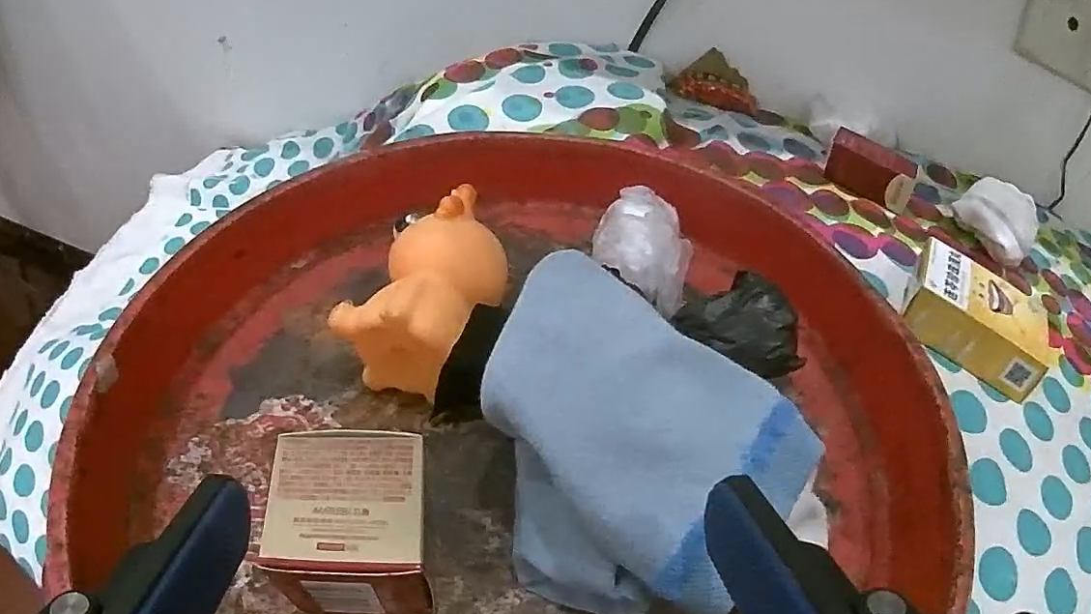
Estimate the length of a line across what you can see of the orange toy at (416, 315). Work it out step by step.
Real size ≈ 7.3 cm
Opposite edges: (363, 376), (490, 231)
Size in pixels = √((490 − 363)² + (376 − 231)²) = 193 px
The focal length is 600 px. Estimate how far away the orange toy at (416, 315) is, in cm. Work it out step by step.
Depth = focal length × real size ÷ size in pixels = 600 × 7.3 ÷ 193 = 22.7 cm
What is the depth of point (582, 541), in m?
0.15
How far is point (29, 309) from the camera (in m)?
1.23
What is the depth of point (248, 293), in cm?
27.0
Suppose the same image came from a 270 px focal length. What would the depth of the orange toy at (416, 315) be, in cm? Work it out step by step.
Depth = focal length × real size ÷ size in pixels = 270 × 7.3 ÷ 193 = 10.2 cm
